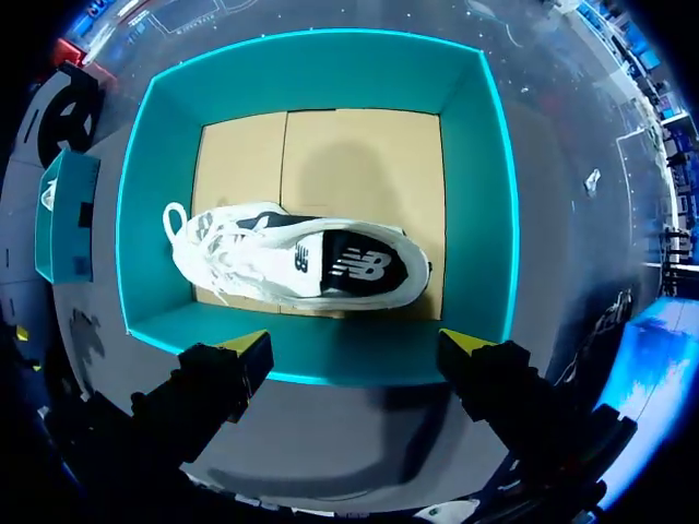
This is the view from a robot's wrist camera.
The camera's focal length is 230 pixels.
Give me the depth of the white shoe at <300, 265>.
From the viewpoint of this photo, the white shoe at <300, 265> is 180 millimeters away.
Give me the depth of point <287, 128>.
From the viewpoint of this photo, point <287, 128> is 272 millimeters away.
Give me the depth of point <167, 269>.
From the viewpoint of this photo, point <167, 269> is 226 millimeters away.
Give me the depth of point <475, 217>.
From the viewpoint of this photo, point <475, 217> is 207 millimeters away.
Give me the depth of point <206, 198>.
From the viewpoint of this photo, point <206, 198> is 275 millimeters away.
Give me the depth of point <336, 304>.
From the viewpoint of this photo, point <336, 304> is 187 millimeters away.
